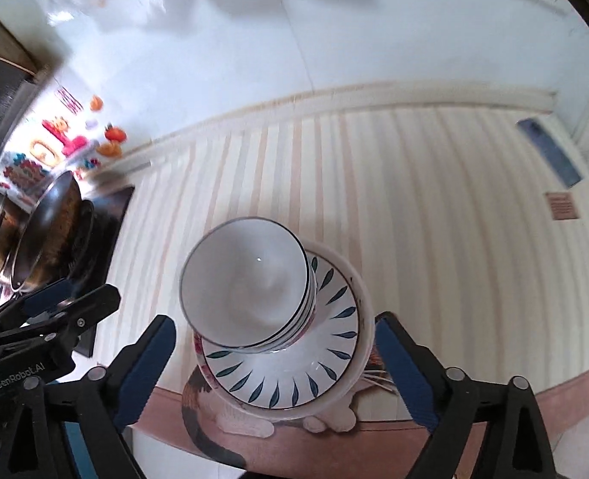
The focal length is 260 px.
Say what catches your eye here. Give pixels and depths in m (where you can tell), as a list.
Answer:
- striped tablecloth [426, 211]: 0.302 m
- cat-patterned mat [200, 408]: 0.266 m
- dark pan [46, 232]
- blue-leaf plate [307, 382]: 0.233 m
- floral-rimmed plate [364, 331]: 0.234 m

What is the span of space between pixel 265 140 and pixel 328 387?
15.31 inches

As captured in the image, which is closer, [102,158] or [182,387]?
[182,387]

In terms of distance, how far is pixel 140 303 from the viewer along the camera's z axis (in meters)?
0.363

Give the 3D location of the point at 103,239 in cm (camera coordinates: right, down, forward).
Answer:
(-41.4, -0.3, 46.6)

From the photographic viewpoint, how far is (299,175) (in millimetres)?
382

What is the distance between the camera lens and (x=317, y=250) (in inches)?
10.86

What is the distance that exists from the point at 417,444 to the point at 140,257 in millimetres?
490

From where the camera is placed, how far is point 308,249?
279 millimetres

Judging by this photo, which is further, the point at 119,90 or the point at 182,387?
the point at 119,90

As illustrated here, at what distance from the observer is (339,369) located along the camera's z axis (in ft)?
0.750

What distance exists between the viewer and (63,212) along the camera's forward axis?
33.9 centimetres

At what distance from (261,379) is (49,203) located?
0.646 meters

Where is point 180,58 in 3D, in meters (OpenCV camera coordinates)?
(-0.177, -0.296, 0.324)

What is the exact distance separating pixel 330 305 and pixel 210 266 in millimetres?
127

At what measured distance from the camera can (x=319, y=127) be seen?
417mm

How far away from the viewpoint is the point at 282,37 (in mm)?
308

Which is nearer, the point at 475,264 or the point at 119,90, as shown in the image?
the point at 475,264
